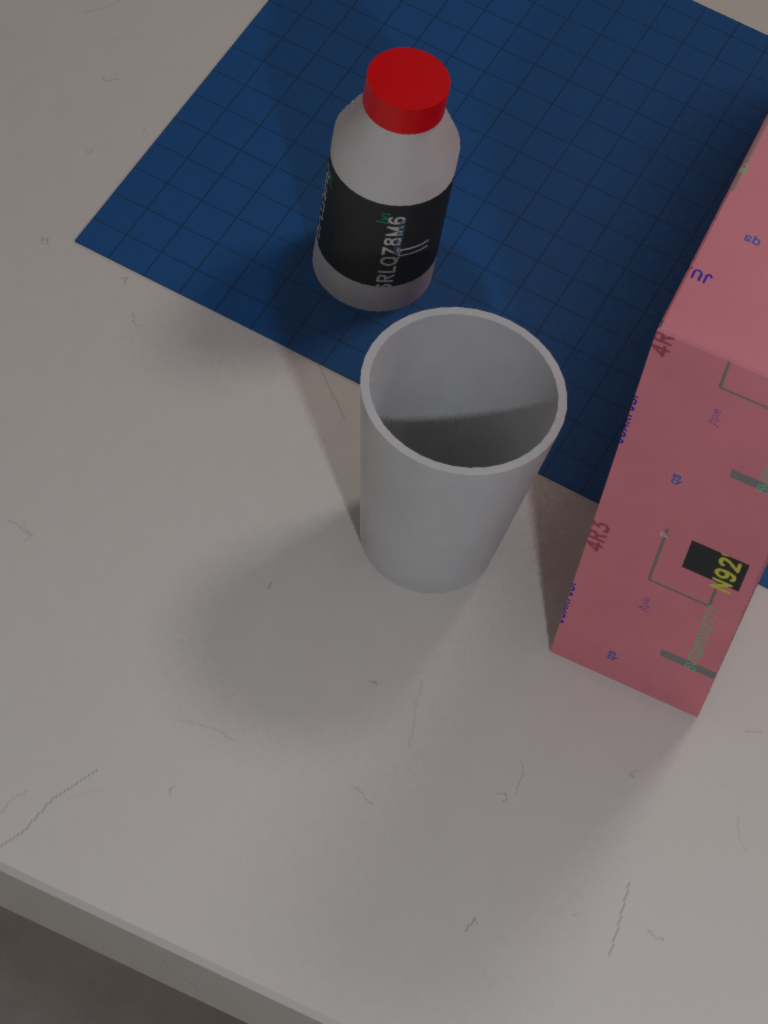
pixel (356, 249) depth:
42.3 in.
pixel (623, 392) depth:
43.0 in.
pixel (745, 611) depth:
40.9 in.
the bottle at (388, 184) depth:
41.0 in.
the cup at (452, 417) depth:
40.5 in.
